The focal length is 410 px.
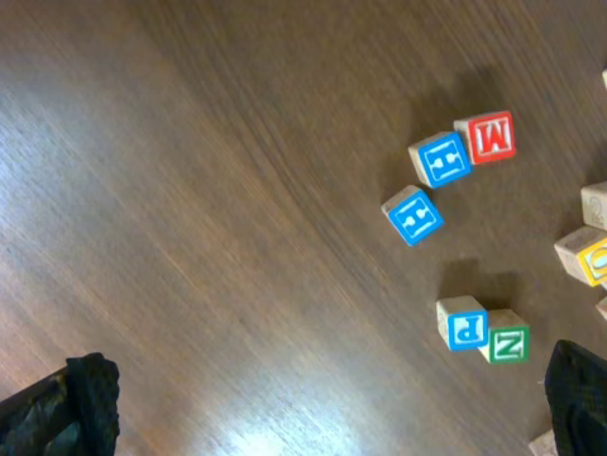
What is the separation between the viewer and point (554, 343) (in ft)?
1.108

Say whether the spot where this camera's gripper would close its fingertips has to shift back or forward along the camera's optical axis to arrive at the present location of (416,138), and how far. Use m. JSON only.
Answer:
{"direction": "forward", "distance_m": 0.209}

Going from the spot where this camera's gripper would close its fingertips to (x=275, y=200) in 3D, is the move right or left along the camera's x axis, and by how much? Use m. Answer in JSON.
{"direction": "left", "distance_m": 0.024}

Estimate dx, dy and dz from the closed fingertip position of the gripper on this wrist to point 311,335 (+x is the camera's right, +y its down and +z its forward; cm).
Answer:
(0.4, 5.5, 24.8)

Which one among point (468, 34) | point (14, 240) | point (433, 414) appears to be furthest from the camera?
point (433, 414)

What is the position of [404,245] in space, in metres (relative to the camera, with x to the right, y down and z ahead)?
(0.080, 0.014, 0.323)

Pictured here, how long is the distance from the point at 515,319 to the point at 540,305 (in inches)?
1.40

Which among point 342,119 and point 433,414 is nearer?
point 342,119

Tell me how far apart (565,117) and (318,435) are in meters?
0.331

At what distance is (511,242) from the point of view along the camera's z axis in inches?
12.57

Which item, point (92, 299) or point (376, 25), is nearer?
point (376, 25)

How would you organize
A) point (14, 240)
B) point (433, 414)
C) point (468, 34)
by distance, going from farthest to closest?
1. point (433, 414)
2. point (14, 240)
3. point (468, 34)

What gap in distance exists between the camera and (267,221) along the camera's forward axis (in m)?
0.322

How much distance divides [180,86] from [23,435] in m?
0.274

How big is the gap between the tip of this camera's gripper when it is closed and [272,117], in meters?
0.240

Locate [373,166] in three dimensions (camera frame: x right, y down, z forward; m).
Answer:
(0.053, -0.046, 0.310)

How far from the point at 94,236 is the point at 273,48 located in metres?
0.201

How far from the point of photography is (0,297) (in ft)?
1.135

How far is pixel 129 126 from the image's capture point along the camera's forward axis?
31.0 centimetres

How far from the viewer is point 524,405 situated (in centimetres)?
35.2

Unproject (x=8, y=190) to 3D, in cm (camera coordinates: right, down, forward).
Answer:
(-22.9, -2.9, 32.5)

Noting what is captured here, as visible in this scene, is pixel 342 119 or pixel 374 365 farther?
pixel 374 365

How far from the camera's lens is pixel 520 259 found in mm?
322

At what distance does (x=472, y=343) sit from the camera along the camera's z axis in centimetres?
30.8

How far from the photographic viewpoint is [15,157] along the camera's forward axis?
0.319 metres

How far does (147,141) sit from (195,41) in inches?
3.18

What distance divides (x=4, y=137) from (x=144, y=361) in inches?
8.15
